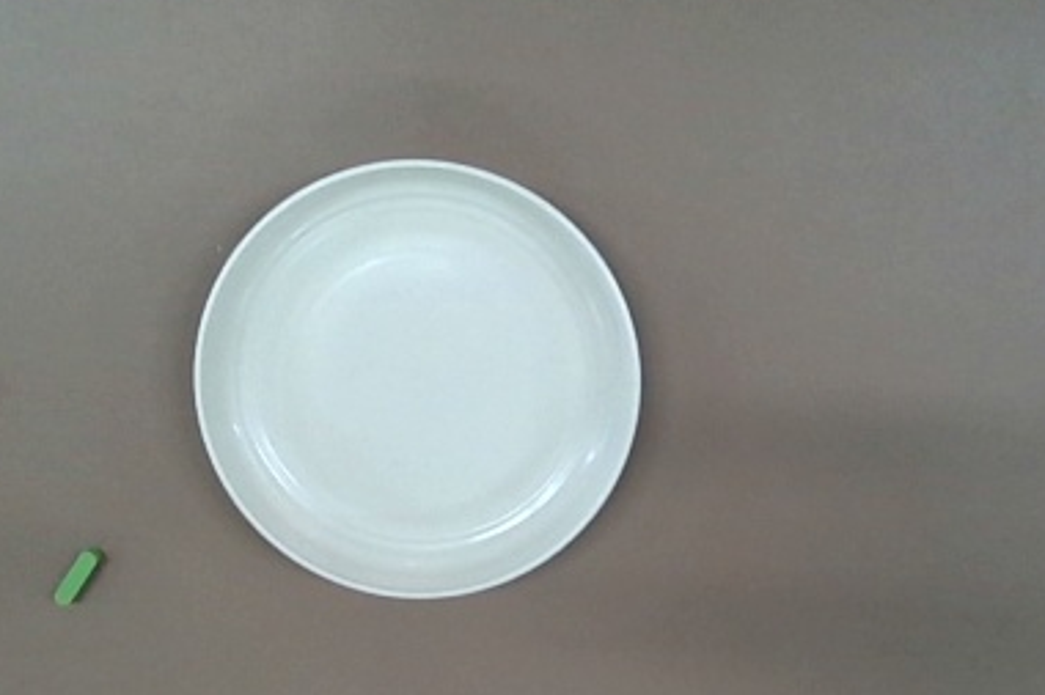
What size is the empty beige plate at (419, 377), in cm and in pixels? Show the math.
Real size ≈ 19.9 cm
Edges: (193, 379), (642, 379)
Size in the image = 642 - 193 = 449 px
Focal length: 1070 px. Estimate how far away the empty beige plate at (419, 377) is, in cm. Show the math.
Distance from the camera = focal length * real size / size in the image = 1070 * 19.9 / 449 = 47.4 cm
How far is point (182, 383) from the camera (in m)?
0.497
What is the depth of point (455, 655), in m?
0.537
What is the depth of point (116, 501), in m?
0.512
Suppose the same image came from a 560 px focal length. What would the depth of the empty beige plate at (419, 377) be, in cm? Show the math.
Distance from the camera = focal length * real size / size in the image = 560 * 19.9 / 449 = 24.8 cm
